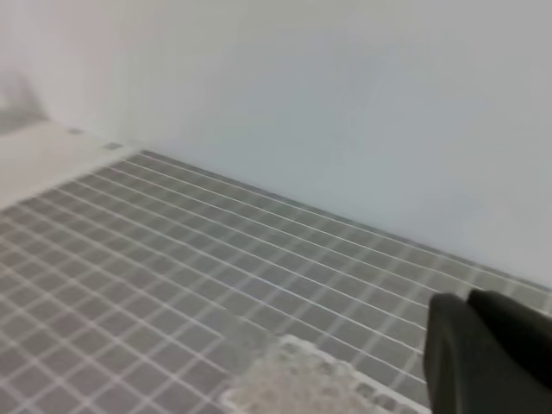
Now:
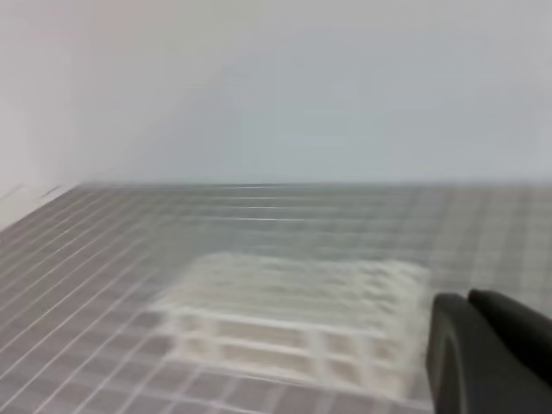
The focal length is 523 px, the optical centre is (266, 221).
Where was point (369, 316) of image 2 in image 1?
out of view
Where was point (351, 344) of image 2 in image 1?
out of view
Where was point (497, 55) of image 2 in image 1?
out of view
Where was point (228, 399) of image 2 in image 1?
out of view
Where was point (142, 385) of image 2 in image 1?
out of view
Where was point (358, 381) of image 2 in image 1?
out of view
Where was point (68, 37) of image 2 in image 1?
out of view
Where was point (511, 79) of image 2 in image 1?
out of view
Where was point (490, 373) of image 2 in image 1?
on the gripper
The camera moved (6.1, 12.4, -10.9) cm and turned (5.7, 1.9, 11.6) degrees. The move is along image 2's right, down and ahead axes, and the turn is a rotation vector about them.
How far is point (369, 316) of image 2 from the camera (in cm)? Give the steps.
In image 1: out of view, so can't triangulate
Depth by eye ≈ 44.4 cm
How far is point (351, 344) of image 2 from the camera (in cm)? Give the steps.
In image 1: out of view, so can't triangulate
Depth by eye ≈ 43.3 cm
